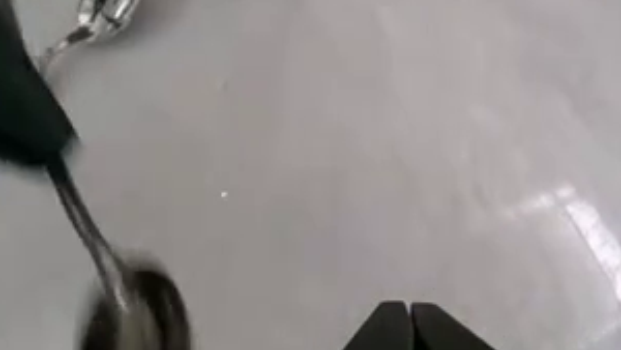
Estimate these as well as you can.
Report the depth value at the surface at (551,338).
about 22.0 centimetres

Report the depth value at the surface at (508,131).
about 25.3 centimetres

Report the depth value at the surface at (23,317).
about 27.6 centimetres

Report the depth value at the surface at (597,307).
about 22.1 centimetres

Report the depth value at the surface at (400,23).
about 28.4 centimetres

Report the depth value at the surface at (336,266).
about 25.0 centimetres

